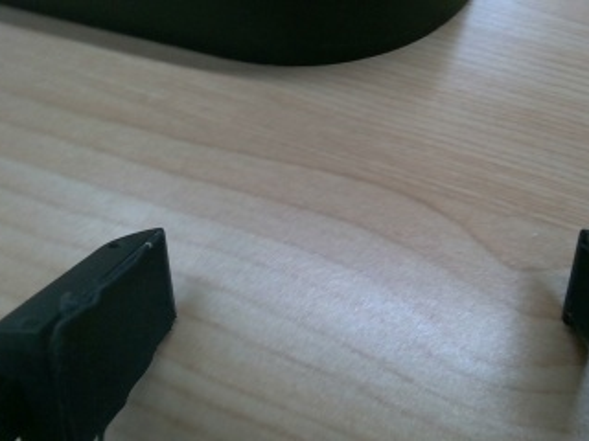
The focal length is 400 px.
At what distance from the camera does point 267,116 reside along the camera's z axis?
0.12 m

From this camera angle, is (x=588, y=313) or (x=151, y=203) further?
(x=151, y=203)

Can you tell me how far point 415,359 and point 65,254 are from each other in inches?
3.63

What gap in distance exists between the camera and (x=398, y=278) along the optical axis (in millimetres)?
98

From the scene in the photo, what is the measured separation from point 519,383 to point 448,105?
8.1cm

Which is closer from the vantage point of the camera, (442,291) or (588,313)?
(588,313)

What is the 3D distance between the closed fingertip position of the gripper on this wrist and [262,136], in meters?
0.04

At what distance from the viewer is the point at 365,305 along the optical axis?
0.10 metres

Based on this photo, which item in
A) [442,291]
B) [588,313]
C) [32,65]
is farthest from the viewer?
[32,65]

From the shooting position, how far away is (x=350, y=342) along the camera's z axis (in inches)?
3.65

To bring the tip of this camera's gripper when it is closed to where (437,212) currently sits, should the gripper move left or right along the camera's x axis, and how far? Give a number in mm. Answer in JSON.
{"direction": "right", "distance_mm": 19}

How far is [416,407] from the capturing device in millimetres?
85

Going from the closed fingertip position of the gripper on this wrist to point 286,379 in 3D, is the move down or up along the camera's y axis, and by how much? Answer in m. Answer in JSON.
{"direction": "down", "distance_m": 0.029}

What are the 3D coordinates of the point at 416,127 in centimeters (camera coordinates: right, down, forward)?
(3.7, -2.8, 11.9)

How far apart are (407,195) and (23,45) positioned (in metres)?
0.14

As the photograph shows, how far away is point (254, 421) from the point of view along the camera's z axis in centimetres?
8.7

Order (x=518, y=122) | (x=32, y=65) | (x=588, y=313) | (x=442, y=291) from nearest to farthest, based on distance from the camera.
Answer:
(x=588, y=313) < (x=442, y=291) < (x=518, y=122) < (x=32, y=65)

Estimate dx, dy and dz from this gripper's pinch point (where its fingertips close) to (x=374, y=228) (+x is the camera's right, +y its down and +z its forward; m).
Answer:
(0.002, -0.004, -0.006)

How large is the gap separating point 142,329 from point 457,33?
0.13 meters

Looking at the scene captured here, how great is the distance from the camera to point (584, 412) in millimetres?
81

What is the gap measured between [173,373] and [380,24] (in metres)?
0.11

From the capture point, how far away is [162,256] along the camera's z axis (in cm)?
8.2

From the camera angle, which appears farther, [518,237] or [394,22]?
[394,22]

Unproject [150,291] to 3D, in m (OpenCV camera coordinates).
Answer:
(-0.027, 0.013, 0.078)

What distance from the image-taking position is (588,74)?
123 mm

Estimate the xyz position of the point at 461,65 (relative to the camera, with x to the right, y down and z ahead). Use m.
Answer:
(0.056, -0.052, 0.129)

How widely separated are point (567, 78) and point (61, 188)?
160mm
